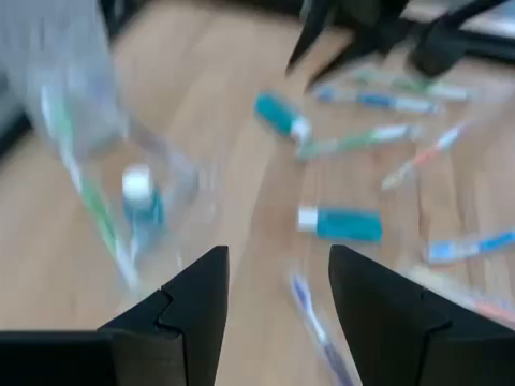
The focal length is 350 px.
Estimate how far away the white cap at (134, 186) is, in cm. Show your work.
Physical size ~ 2.5 cm
Opposite edges: (122, 186), (153, 186)
Size in pixels = 153 - 122 = 31 px
Depth = focal length * physical size / size in pixels = 350 * 2.5 / 31 = 28.2 cm
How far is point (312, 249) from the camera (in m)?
0.367
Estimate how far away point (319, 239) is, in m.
0.374
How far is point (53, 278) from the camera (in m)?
0.329
